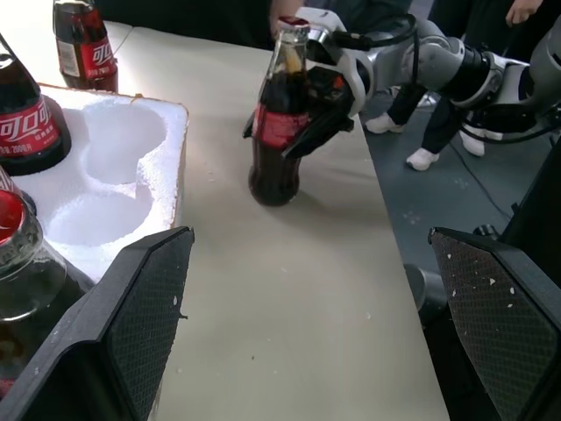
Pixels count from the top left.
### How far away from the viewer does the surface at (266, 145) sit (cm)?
30.9 centimeters

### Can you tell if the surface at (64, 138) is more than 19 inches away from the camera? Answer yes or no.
no

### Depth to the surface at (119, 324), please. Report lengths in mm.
60 millimeters

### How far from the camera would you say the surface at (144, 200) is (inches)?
8.6 inches

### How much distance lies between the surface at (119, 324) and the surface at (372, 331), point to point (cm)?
26.0 centimeters

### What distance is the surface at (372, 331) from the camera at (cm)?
28.5 centimeters

